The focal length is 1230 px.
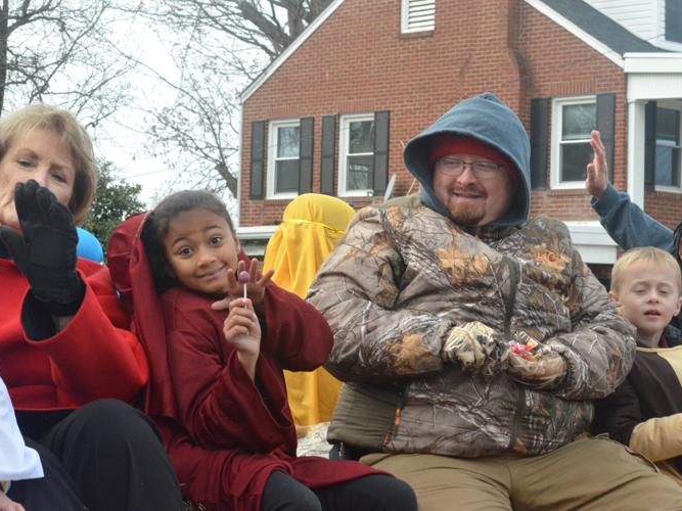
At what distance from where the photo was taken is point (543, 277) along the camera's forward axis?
4.09 m

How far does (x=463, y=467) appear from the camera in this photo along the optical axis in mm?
3791

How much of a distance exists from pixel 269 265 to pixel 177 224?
13.2 ft

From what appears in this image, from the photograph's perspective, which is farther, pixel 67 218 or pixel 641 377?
pixel 641 377

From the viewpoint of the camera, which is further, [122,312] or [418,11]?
[418,11]

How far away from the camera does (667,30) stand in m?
24.7

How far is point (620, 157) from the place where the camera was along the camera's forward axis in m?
21.6

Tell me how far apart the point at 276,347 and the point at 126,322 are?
1.49 ft

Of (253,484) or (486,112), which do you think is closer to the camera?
(253,484)

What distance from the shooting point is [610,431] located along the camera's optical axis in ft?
13.9

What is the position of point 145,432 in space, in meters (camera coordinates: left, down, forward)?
(0.48, 0.43, 2.99)

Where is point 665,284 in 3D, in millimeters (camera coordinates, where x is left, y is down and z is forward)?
(-1162, 105, 4420)

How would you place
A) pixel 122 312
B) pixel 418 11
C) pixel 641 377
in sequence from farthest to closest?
pixel 418 11, pixel 641 377, pixel 122 312

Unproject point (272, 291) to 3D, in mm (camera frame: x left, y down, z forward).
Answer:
(198, 105, 3544)

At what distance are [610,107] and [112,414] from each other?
1968cm

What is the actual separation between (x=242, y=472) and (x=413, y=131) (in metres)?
20.6

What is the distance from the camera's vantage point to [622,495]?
12.7ft

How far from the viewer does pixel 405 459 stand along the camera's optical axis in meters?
3.83

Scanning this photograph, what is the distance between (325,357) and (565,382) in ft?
2.63

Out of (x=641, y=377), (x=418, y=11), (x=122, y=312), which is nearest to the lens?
(x=122, y=312)

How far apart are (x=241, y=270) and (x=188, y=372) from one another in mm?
324

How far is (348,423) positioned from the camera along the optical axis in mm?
3997

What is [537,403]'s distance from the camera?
3.88 meters
